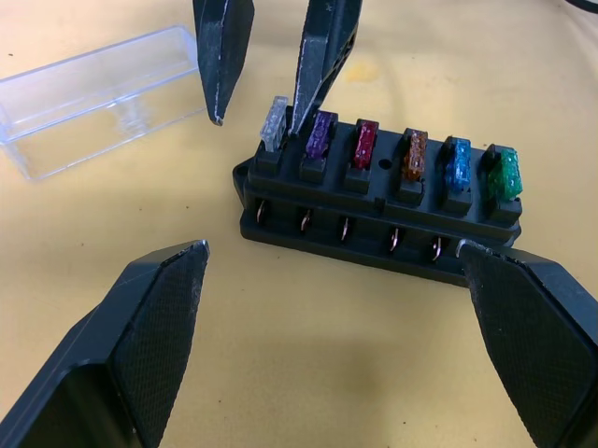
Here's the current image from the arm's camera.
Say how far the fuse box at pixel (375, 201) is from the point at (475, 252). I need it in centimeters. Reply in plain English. I'd say 3.9 cm.
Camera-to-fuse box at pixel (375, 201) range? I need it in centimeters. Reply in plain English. Around 12.5 cm.
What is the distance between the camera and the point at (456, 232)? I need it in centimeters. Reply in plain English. It's roughly 12.5 cm from the lens.
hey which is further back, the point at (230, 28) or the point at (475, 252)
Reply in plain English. It would be the point at (230, 28).
